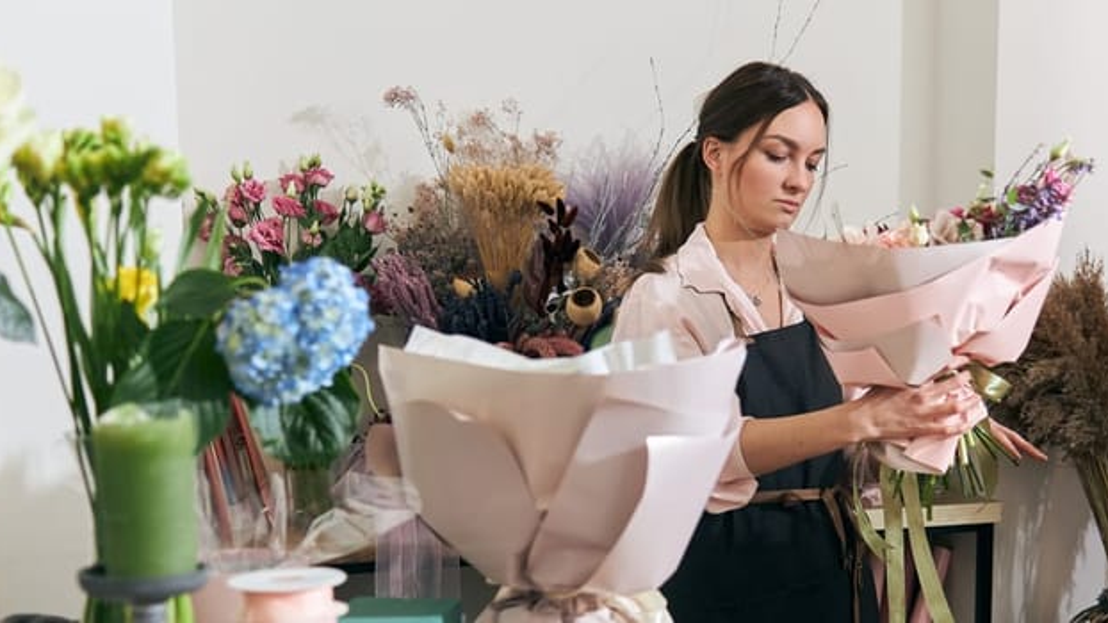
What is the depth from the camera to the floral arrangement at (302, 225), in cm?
236.7
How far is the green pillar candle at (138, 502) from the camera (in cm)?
79.2
